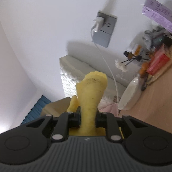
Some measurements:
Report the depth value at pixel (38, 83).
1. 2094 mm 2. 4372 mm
1

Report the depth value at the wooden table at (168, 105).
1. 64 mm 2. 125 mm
2

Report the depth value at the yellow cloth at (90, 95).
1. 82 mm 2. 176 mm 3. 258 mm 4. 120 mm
4

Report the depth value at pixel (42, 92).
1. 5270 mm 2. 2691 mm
2

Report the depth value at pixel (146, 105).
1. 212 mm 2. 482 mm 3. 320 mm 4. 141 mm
1

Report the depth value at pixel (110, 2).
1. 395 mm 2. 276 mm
2

